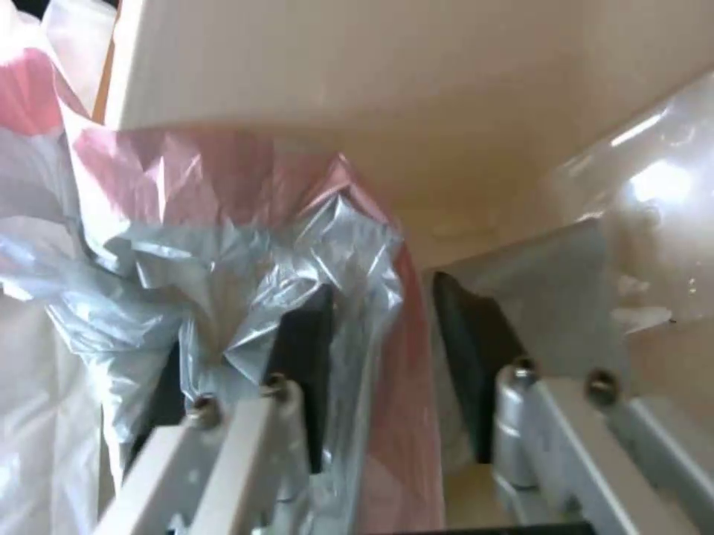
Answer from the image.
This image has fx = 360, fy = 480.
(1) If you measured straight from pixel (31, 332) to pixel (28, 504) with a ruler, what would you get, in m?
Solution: approx. 0.12 m
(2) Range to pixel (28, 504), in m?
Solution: approx. 0.32 m
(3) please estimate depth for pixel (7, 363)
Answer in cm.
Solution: approx. 33 cm
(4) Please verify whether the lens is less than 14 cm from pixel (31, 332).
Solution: no
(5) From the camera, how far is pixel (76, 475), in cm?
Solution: approx. 35 cm
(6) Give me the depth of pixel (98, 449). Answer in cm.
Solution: approx. 36 cm
